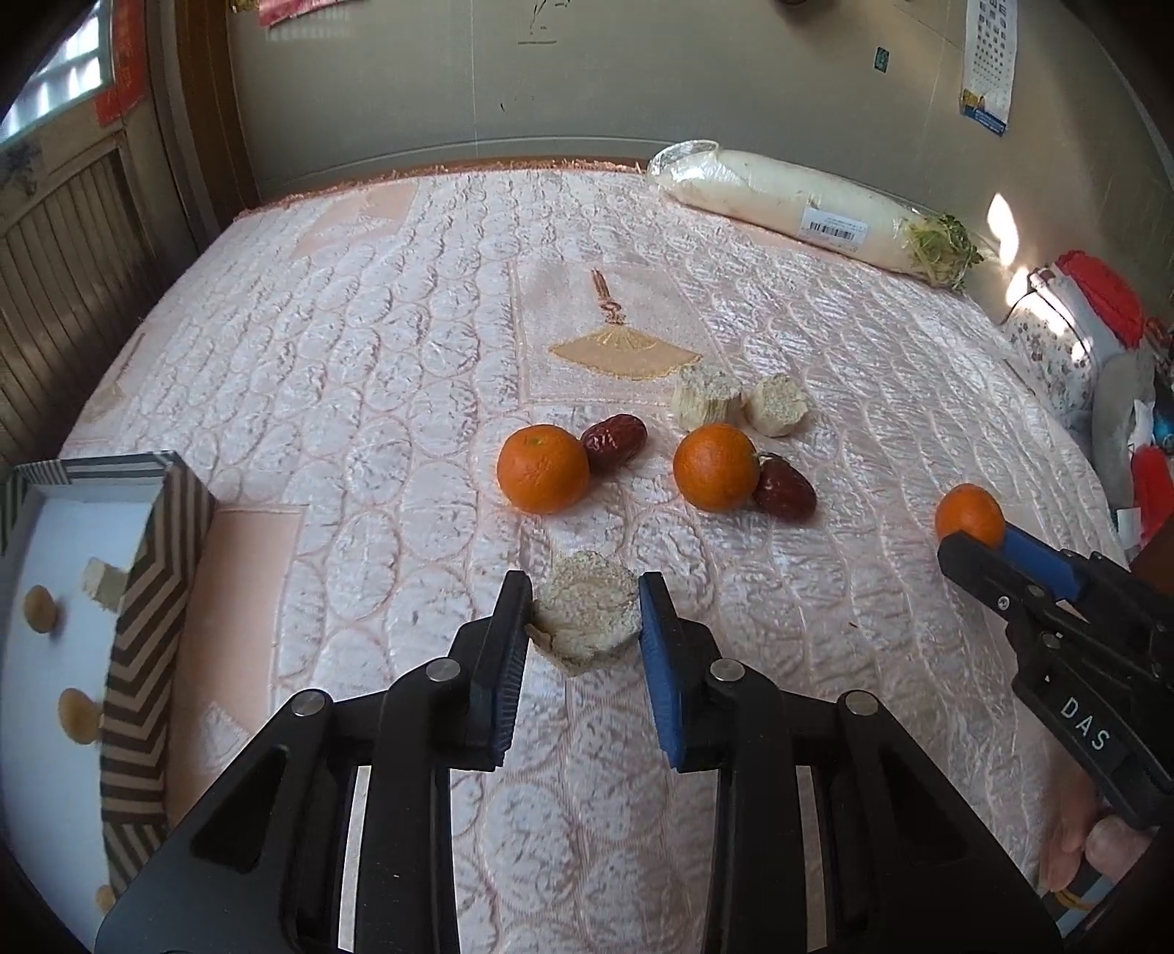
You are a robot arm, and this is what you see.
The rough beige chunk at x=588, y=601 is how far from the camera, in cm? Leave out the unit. 11.0
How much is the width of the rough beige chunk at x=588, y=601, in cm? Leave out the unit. 2.7
